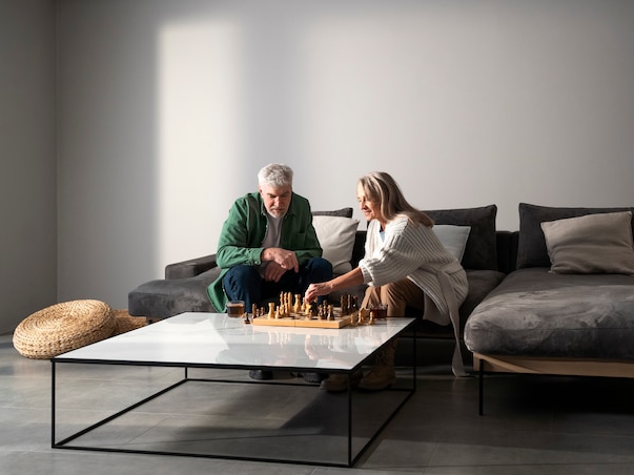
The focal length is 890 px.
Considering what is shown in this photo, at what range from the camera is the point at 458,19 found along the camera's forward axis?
546 centimetres

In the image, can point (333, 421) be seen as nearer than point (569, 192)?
Yes

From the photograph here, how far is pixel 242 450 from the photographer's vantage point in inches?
113

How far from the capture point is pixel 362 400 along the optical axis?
3569 millimetres

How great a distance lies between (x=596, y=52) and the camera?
5.26 m

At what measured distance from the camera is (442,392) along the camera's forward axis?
12.2 feet

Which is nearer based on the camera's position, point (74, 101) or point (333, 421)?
point (333, 421)

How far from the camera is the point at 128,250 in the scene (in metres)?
6.11

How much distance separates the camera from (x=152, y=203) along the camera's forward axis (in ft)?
19.8

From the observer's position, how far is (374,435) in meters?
2.99

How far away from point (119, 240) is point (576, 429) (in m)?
3.81

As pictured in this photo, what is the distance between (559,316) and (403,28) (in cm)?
285

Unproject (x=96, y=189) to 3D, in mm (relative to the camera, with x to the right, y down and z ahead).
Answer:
(-1517, -329, 6128)

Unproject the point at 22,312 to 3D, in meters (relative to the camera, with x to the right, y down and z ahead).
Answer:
(-1.91, 0.49, 5.79)

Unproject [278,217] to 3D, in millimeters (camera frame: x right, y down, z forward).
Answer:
(-179, -94, 4109)

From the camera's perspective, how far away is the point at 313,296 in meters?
3.53

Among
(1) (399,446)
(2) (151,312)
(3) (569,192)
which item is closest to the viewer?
(1) (399,446)

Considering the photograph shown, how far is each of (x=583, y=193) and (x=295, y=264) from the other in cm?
218

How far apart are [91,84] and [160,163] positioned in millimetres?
730

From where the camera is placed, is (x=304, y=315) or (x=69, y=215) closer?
(x=304, y=315)

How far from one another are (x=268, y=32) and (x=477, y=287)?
2469 millimetres

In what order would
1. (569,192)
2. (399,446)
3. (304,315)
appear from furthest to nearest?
(569,192)
(304,315)
(399,446)

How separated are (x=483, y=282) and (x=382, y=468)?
72.4 inches
